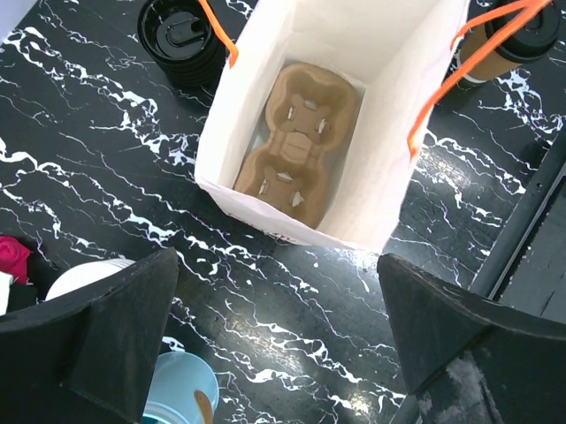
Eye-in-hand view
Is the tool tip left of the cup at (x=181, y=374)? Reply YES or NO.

NO

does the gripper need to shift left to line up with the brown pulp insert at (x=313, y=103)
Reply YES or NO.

NO

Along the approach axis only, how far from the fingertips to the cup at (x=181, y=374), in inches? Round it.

In the gripper's forward direction, the gap from the tips to the cup at (x=181, y=374) measures 1 inch.

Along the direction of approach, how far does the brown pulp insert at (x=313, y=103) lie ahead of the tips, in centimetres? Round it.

The approach depth from the fingertips to the brown pulp insert at (x=313, y=103) is about 34 centimetres.

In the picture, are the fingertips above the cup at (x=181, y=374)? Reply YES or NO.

YES.

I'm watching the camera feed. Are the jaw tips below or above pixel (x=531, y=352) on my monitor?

In the 2D image, the jaw tips are above pixel (x=531, y=352).

